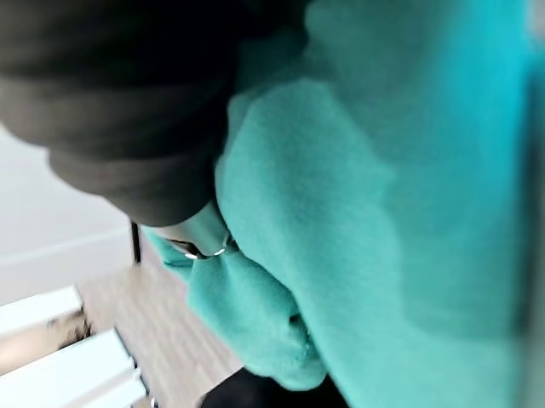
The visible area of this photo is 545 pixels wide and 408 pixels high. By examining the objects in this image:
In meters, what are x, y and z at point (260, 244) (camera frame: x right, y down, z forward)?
(-0.002, 0.009, 0.072)

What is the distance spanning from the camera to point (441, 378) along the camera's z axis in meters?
0.066

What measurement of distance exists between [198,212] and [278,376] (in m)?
0.066

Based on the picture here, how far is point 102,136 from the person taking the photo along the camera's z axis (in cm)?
5.1

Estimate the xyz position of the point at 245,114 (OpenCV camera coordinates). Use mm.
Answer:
(-5, -22, 57)

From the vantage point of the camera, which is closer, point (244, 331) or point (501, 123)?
point (501, 123)

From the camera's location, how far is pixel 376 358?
0.216 ft

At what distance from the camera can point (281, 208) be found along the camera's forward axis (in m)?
0.061

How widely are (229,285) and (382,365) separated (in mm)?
50

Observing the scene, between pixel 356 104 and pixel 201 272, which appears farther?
pixel 201 272

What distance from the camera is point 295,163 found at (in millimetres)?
55

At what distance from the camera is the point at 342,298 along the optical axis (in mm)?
64

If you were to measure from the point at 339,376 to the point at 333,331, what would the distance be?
0.019 metres

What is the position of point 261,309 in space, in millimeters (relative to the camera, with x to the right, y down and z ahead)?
(-2, 32, 84)

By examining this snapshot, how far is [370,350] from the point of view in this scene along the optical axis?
6.6cm

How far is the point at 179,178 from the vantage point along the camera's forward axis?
0.064 meters

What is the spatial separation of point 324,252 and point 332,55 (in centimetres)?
4.2

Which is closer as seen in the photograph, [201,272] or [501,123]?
[501,123]

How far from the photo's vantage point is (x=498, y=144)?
0.162 ft

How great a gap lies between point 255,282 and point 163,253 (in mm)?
41

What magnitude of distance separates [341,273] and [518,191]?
0.122 ft
